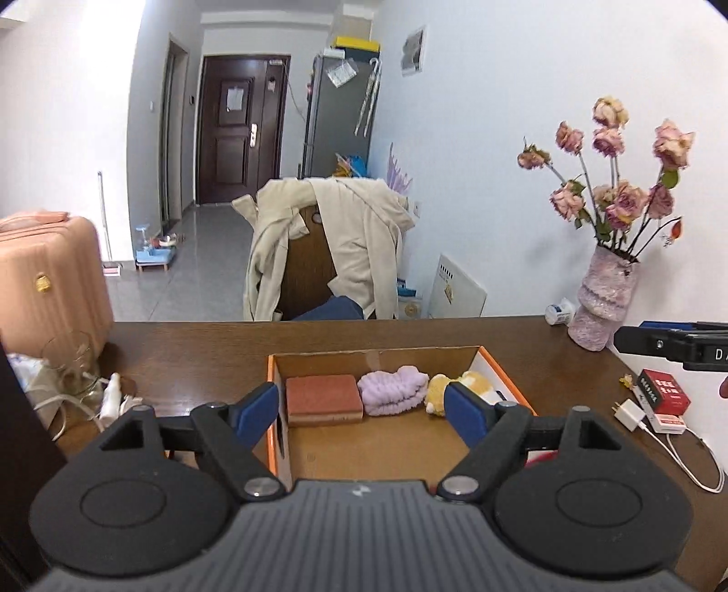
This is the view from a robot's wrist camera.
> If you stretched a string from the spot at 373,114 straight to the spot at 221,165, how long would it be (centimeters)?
~231.5 cm
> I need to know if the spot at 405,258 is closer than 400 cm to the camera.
yes
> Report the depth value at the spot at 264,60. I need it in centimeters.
~329.9 cm
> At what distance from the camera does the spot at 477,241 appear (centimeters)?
~128.2 cm
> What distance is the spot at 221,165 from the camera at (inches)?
~151.3 in
